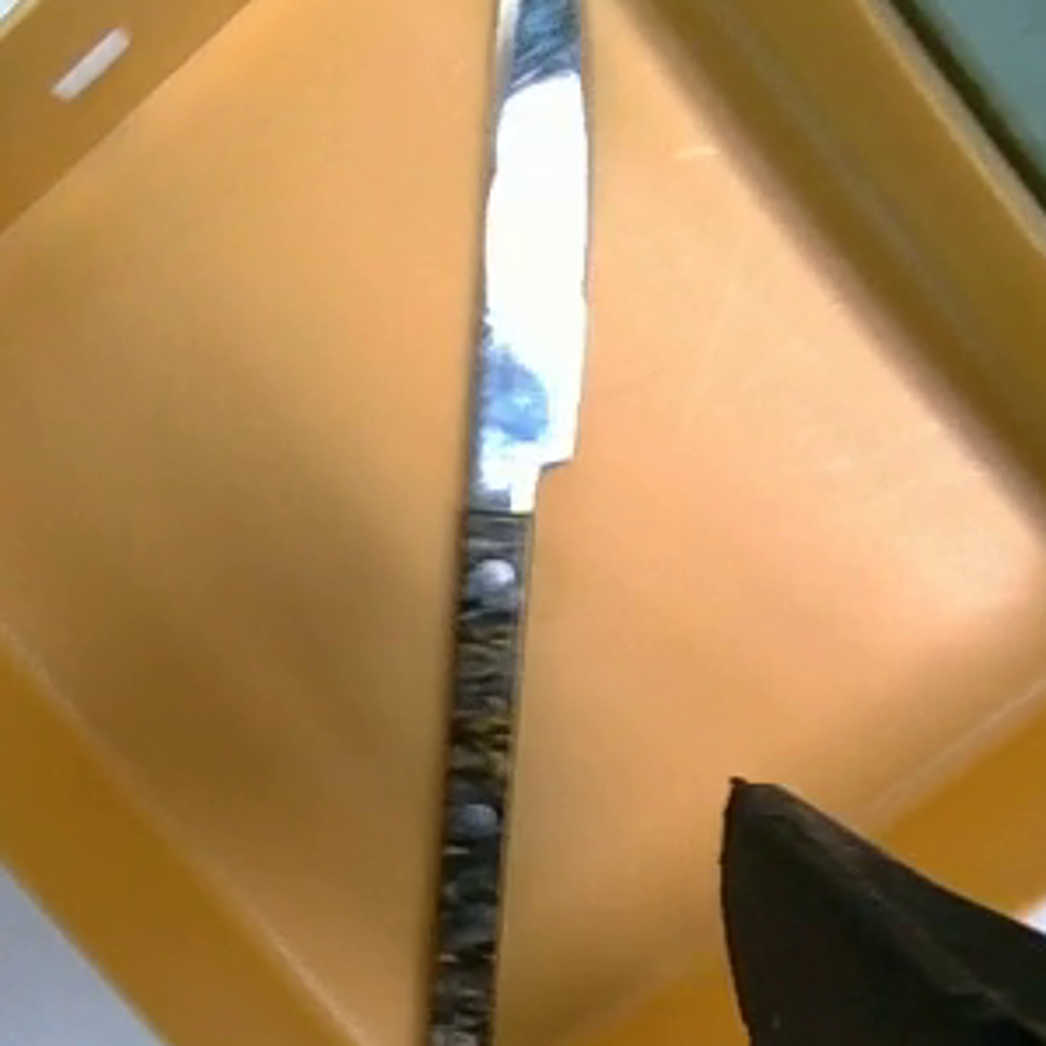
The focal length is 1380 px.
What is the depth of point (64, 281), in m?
0.254
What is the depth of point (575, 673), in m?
0.260
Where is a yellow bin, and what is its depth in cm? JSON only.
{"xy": [68, 425], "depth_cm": 25.9}
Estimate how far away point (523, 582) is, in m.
0.253
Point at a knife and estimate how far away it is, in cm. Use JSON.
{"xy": [526, 397], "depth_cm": 24.7}
